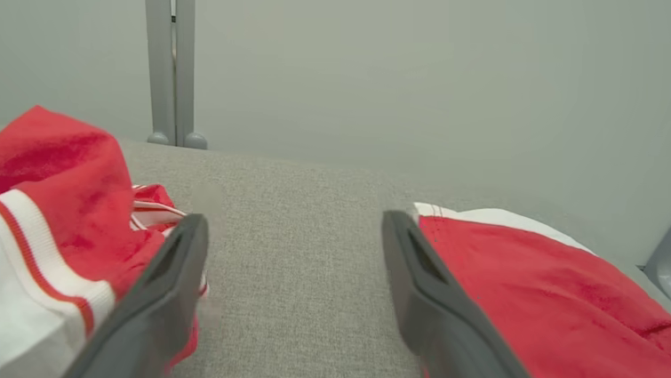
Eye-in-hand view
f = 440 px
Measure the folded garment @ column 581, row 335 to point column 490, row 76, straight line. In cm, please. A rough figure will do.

My estimate is 59 cm.

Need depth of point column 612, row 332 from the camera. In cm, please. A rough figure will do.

Point column 612, row 332 sits about 25 cm away.

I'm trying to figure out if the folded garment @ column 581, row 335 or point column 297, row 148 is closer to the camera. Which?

Closer: the folded garment @ column 581, row 335

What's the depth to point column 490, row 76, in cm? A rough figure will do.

Close to 76 cm.

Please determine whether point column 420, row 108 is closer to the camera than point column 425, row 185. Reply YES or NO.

NO

